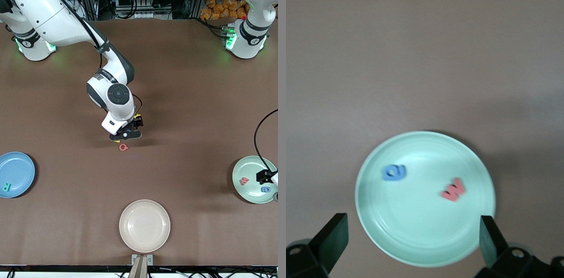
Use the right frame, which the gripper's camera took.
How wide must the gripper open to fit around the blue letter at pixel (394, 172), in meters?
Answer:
Approximately 0.024 meters.
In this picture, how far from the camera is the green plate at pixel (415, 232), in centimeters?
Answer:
Looks like 34.7 centimeters.
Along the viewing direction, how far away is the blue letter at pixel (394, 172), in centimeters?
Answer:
It's 33.8 centimeters away.
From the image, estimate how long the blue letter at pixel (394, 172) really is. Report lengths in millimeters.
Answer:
My estimate is 35 millimeters.
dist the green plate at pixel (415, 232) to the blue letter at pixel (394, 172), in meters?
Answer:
Straight line: 0.100 meters.
